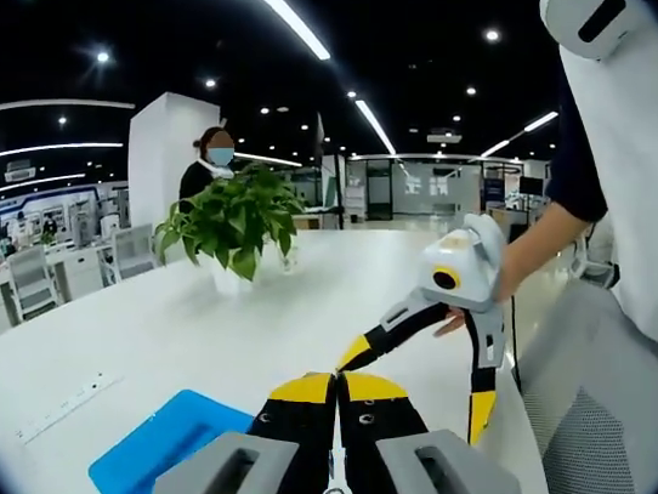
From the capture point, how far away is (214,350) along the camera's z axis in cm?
38.4

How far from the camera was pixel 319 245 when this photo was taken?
1258 millimetres

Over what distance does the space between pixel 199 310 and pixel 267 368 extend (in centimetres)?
29.7

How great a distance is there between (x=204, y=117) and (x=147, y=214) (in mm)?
1575

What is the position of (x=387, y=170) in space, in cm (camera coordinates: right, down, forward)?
(132.3, -174.0, 553.0)

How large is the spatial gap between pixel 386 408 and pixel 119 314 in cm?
71.4

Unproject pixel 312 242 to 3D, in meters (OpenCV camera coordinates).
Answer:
(-0.088, -0.027, 1.385)

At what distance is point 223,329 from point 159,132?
3194 mm

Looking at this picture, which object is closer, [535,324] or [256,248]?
[256,248]

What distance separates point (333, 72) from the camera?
9.984 feet

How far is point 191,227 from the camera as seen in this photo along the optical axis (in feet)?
1.809

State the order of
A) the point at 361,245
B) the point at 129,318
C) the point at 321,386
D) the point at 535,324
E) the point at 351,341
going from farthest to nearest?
the point at 535,324
the point at 361,245
the point at 129,318
the point at 351,341
the point at 321,386

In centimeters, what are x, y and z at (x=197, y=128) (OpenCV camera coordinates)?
(-182.0, -165.4, 293.5)

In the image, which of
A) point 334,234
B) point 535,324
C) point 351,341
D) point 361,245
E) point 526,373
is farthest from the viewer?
point 535,324

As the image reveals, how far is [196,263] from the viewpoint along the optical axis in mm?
616

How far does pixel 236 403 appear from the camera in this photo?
266 millimetres

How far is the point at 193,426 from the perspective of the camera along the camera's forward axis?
0.207m

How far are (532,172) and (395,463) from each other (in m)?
7.151

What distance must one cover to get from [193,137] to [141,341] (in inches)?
132.41

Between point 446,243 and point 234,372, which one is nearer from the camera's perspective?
point 446,243

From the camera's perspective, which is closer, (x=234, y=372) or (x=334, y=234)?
(x=234, y=372)

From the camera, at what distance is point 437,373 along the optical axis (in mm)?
307

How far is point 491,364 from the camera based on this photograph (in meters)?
0.167
